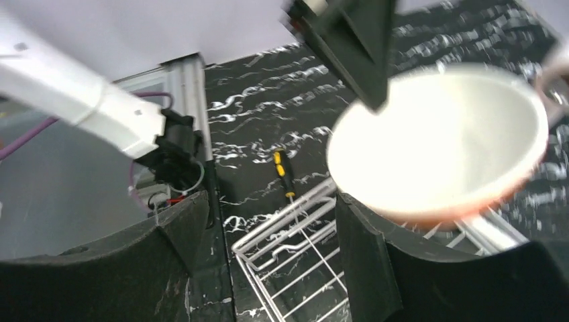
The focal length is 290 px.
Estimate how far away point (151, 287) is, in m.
0.084
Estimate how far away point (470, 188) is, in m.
0.172
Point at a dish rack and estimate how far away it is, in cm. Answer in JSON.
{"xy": [289, 237], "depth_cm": 44.6}
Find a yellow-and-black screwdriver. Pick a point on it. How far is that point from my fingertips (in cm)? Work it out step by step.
Where the fingertips would meet: pixel (269, 198), depth ≈ 14.9 cm
Yellow-and-black screwdriver: pixel (281, 159), depth ≈ 48.6 cm
Forward = object depth − fingertip depth = 48.6 − 14.9 = 33.7 cm
Right of the fingertips ≈ 0.2 cm
Down from the fingertips ≈ -2.5 cm
Total distance = √(forward² + right² + down²) = √(33.7² + 0.2² + (-2.5)²) = 33.8 cm
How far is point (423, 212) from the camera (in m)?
0.145
